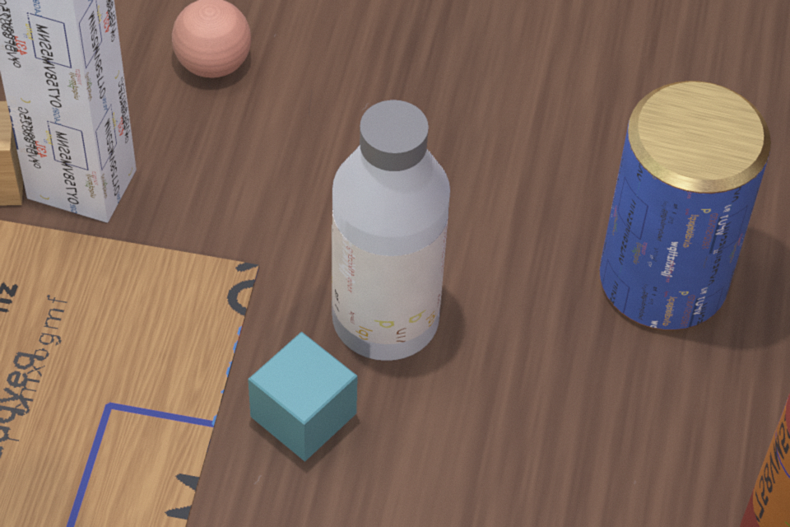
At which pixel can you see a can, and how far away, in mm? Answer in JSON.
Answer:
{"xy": [682, 203], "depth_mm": 880}

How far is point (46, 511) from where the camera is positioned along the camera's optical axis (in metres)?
0.898

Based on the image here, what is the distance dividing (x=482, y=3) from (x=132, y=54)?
7.84 inches

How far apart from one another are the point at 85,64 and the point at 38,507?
0.208m

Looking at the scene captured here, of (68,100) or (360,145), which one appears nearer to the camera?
(360,145)

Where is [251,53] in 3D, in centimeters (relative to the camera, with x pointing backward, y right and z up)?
(-106.7, -8.0, 11.6)

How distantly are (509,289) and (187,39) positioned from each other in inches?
8.63

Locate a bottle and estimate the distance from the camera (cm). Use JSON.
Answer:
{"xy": [389, 235], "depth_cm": 86.8}

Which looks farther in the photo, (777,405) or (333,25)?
(333,25)

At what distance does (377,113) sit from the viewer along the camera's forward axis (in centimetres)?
85.1

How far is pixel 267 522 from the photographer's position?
90.1 centimetres

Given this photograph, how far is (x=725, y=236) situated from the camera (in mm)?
906

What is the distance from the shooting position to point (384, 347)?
3.097 ft

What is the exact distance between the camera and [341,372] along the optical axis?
0.906 meters

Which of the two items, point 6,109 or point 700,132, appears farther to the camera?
point 6,109

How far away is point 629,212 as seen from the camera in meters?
0.912

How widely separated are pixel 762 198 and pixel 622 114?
0.090 metres

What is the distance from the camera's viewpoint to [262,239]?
99.4 cm

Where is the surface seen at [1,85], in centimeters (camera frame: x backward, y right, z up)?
(-104.8, -21.4, 9.7)
